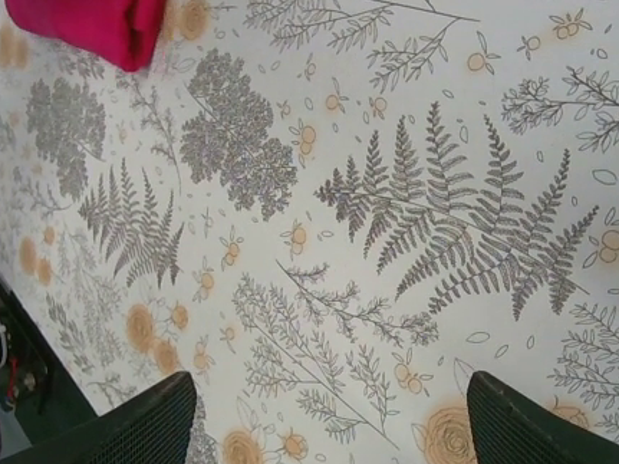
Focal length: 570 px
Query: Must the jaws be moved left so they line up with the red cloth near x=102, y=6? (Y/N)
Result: Y.
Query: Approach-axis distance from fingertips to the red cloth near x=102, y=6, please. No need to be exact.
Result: Approximately 14 in.
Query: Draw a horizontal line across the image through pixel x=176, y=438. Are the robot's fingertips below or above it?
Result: Above.
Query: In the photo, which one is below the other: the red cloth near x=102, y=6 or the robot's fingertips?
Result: The robot's fingertips.
